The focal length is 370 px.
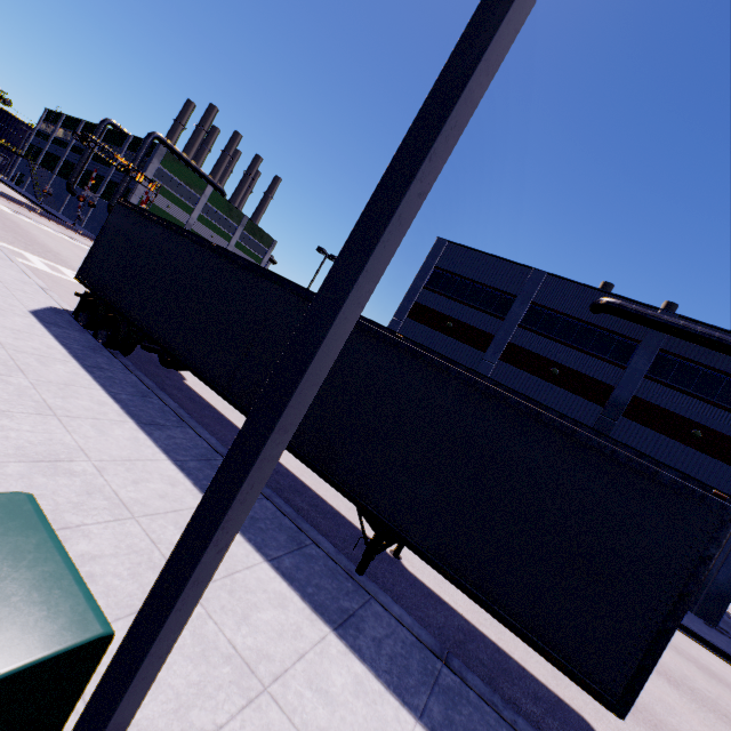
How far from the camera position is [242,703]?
3145 millimetres

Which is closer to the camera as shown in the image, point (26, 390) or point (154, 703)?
point (154, 703)

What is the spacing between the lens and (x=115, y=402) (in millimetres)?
7129

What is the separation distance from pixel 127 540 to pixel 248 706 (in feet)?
7.11

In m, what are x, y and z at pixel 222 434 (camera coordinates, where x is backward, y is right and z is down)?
(-9.16, -3.59, 1.73)

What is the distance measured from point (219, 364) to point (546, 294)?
24.4 m

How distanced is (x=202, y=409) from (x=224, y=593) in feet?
22.1

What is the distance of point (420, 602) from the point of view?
264 inches

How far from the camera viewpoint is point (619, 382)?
22.7m

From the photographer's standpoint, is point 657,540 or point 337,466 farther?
point 337,466

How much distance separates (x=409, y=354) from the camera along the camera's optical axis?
6207mm

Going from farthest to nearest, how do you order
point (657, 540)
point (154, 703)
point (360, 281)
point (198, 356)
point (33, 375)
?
point (198, 356), point (33, 375), point (657, 540), point (154, 703), point (360, 281)

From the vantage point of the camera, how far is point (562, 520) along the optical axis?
15.8 feet

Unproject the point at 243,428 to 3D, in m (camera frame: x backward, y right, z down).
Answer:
(-1.77, -0.59, 0.31)

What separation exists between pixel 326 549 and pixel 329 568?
0.42m

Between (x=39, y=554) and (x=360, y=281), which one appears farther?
(x=39, y=554)

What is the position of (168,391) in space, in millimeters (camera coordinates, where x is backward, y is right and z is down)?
(-10016, -5399, 704)

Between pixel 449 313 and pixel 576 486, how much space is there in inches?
963

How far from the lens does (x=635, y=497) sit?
15.0 feet

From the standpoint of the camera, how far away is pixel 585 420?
75.9 ft

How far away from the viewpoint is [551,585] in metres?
4.72

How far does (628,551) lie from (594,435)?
141 cm

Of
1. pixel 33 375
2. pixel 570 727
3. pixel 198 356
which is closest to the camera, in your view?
pixel 570 727
